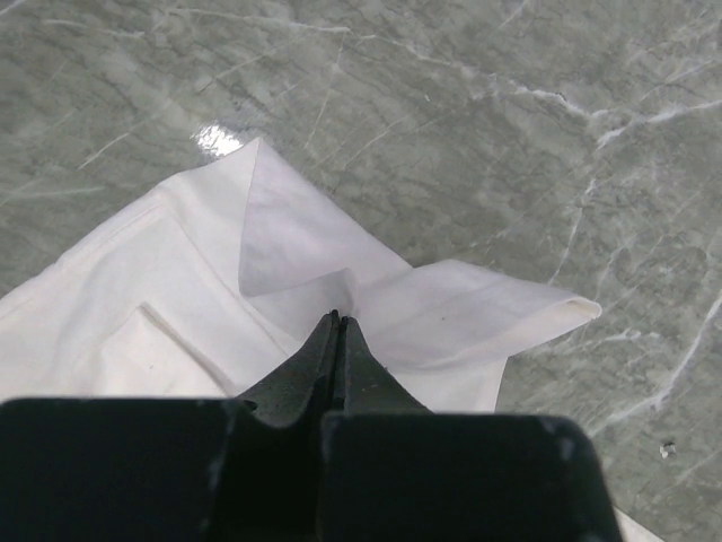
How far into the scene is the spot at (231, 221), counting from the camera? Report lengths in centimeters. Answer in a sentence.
Measured from the camera, the spot at (231, 221) is 24.0 cm away.

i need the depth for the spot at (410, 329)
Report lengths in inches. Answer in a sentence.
The z-distance from the camera to the spot at (410, 329) is 10.0 in.

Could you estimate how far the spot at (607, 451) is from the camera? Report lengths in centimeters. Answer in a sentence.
Relative to the camera, the spot at (607, 451) sits at a depth of 30.2 cm.

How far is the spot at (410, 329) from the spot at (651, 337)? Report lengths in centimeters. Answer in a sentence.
A straight line from the spot at (410, 329) to the spot at (651, 337) would be 17.5 cm long.

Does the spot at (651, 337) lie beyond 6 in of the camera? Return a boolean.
true

